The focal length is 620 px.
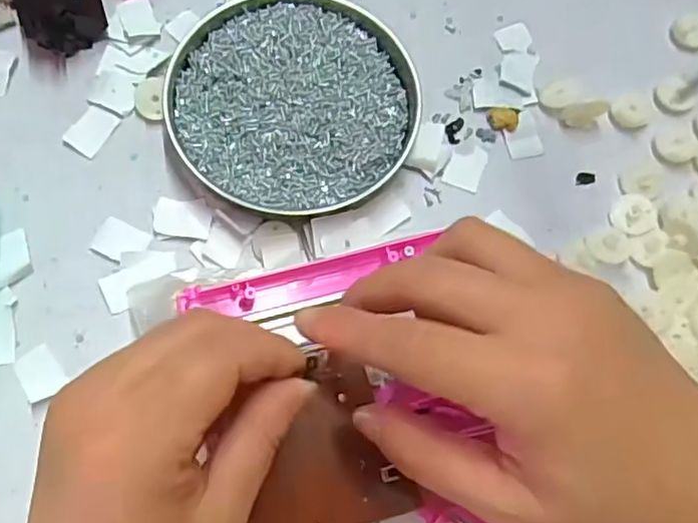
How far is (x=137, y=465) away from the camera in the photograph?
17.2 cm

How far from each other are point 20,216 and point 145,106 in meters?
0.092

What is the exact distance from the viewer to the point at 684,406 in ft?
0.646

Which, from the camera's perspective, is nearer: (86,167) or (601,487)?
(601,487)

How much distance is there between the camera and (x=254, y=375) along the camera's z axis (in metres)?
0.203

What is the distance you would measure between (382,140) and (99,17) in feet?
0.596

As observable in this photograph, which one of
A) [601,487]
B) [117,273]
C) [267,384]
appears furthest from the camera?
[117,273]

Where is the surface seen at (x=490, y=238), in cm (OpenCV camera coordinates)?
(4.9, -0.8, 22.5)

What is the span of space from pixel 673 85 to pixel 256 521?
1.121 feet

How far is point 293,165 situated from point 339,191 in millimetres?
30

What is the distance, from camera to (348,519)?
0.846ft

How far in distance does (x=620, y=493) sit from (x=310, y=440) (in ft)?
0.406

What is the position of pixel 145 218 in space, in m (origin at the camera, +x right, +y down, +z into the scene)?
(-0.111, -0.023, 0.327)

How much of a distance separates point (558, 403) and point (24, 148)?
0.985ft

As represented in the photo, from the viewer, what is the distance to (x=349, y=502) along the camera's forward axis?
26.0 cm

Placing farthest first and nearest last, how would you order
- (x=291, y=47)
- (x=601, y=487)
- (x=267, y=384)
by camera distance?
1. (x=291, y=47)
2. (x=267, y=384)
3. (x=601, y=487)

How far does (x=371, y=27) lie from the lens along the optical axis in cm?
36.2

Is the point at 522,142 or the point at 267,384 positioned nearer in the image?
the point at 267,384

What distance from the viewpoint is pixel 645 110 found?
38.6 cm

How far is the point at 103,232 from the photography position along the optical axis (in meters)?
0.321

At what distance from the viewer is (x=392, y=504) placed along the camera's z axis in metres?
0.261

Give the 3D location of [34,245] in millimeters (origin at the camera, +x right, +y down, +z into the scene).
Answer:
(-167, -8, 313)

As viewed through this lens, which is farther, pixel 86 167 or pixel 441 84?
pixel 441 84
